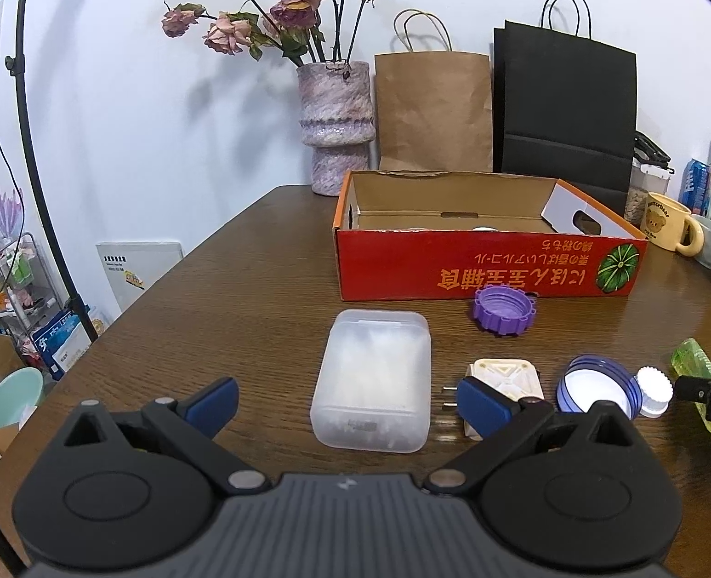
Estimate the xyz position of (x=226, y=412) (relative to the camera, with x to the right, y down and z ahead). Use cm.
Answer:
(-4.9, 4.7, 12.0)

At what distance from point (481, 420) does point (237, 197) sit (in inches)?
30.78

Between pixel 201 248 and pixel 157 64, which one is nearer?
pixel 201 248

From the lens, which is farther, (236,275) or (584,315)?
(236,275)

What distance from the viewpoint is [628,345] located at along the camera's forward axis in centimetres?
23.6

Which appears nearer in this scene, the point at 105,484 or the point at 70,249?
the point at 105,484

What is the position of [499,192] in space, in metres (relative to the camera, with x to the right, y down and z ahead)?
(0.217, -0.145, 0.472)

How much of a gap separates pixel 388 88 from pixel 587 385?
55.9cm

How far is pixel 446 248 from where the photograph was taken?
0.911 feet

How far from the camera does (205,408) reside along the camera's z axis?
10.4 cm

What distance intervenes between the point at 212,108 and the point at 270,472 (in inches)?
30.08

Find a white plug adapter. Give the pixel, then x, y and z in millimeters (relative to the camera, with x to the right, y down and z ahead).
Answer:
(504, 379), at (87, 52, 180)

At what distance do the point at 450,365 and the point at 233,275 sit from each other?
0.255 m

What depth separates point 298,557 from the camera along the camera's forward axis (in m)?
0.039

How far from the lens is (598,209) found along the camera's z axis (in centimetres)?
35.1

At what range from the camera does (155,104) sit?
666mm

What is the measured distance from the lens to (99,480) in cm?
4.5

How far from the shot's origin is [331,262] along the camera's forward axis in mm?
383

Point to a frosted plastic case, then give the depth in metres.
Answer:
(374,379), 0.183 metres
